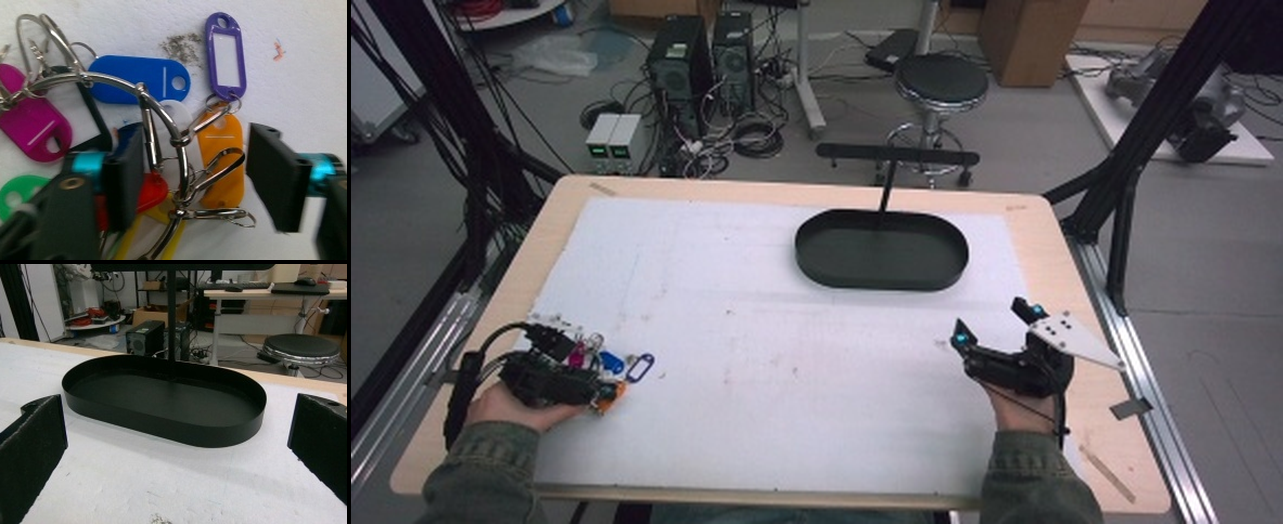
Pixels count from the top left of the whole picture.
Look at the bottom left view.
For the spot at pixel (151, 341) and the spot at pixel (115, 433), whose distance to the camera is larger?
spot at pixel (151, 341)
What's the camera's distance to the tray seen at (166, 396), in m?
0.35
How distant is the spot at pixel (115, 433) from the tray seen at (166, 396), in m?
0.10
